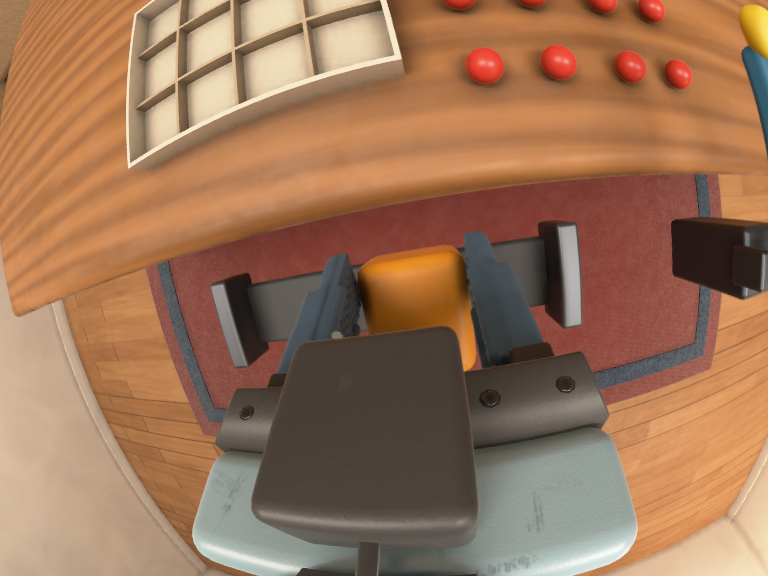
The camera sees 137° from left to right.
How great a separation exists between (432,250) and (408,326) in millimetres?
41

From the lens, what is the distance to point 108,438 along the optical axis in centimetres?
151.8

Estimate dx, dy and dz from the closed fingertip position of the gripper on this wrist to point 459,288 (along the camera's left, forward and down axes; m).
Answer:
(-0.023, -0.008, 0.011)

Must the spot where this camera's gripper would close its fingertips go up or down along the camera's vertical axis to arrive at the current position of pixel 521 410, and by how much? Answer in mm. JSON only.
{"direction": "down", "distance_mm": 36}

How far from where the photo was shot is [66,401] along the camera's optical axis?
1.277 metres

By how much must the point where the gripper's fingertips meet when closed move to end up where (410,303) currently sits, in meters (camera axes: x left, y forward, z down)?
(0.000, -0.004, 0.018)

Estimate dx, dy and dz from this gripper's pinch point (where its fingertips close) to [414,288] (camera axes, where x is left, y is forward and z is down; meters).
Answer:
(-0.002, -0.006, 0.011)

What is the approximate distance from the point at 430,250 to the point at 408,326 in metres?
0.041

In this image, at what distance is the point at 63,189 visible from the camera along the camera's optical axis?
10.76 inches

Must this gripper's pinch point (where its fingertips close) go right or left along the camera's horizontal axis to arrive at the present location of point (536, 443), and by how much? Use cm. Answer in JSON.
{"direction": "right", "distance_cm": 1.8}

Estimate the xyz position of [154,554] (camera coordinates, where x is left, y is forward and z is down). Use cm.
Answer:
(185.8, 145.9, 215.8)

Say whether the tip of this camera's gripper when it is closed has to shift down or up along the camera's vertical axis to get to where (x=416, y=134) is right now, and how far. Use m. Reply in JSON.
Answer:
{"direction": "up", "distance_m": 0.099}

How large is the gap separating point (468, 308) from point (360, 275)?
0.055 m

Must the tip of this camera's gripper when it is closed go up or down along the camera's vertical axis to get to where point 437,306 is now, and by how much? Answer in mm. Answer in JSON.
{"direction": "down", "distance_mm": 19}

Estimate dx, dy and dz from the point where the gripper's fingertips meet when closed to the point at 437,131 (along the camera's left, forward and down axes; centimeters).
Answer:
(-2.6, 5.1, -10.1)

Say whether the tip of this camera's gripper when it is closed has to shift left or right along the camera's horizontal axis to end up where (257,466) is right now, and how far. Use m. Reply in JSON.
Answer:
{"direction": "left", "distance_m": 0.041}

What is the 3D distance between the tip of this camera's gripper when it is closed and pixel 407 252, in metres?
0.019

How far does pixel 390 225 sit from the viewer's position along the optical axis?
0.979 metres

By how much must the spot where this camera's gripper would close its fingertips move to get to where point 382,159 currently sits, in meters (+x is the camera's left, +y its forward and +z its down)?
(0.014, 0.061, -0.082)

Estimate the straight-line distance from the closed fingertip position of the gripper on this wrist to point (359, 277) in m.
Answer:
0.025
